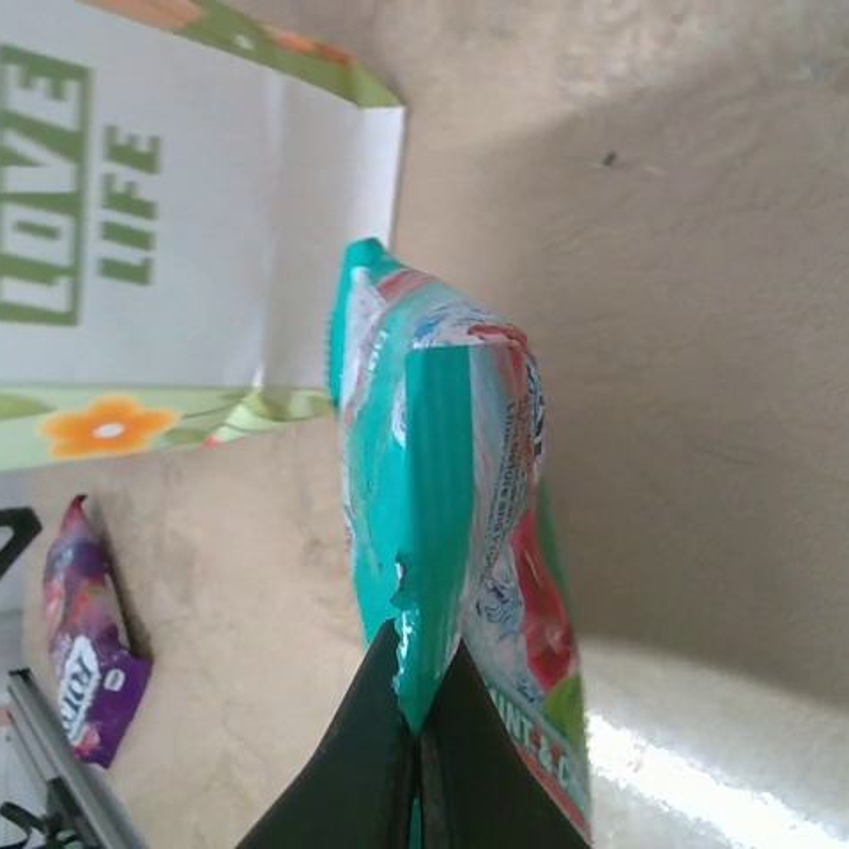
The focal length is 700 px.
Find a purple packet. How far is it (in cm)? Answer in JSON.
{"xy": [101, 681], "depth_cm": 46.0}
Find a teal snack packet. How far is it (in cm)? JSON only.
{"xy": [432, 375], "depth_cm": 8.4}
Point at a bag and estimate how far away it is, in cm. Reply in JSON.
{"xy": [108, 207], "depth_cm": 20.6}
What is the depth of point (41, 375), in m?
0.206
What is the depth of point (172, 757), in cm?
42.8
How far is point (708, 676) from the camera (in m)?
0.170
